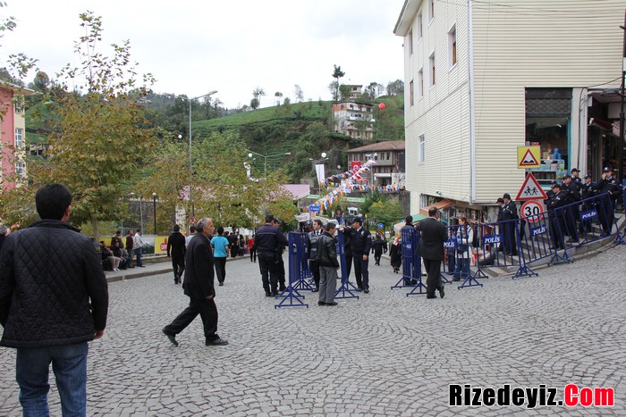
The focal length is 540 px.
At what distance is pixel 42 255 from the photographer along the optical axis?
12.6 ft

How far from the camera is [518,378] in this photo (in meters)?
5.66

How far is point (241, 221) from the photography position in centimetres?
3972

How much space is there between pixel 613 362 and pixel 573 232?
31.1 ft

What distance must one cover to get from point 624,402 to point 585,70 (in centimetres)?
1645

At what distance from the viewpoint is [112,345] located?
25.3 feet

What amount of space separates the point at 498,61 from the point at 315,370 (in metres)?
15.6

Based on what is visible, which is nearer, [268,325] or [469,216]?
[268,325]

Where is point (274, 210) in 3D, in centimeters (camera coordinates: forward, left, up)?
(4553, 329, -15)

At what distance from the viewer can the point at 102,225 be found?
35344 millimetres

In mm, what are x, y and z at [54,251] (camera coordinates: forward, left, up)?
(3869, 1853, -308)

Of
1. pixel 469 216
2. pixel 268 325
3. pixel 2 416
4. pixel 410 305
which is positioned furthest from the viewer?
pixel 469 216

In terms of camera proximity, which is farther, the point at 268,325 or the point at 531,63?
the point at 531,63

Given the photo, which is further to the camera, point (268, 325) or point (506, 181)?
point (506, 181)

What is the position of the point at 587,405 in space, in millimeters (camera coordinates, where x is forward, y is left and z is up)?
(4875, -2481, -1789)

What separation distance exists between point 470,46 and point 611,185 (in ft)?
22.6

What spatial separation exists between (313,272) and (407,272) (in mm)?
2614

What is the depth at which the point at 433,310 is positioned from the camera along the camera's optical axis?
994 cm

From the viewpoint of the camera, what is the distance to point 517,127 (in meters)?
18.8

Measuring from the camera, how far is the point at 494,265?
1444 cm

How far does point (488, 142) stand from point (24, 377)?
17.4 metres

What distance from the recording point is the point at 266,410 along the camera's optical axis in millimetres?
5004

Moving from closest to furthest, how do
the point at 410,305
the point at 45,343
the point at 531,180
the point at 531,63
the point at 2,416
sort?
the point at 45,343
the point at 2,416
the point at 410,305
the point at 531,180
the point at 531,63
